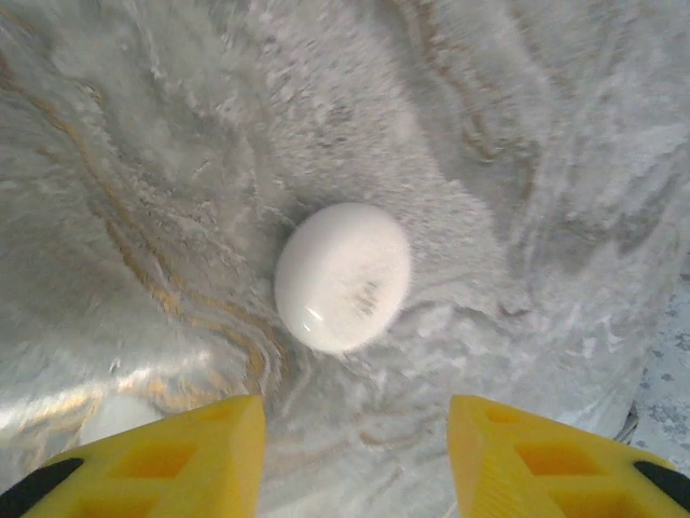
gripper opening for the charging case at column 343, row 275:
5.0 cm
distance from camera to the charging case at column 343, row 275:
13.2 cm
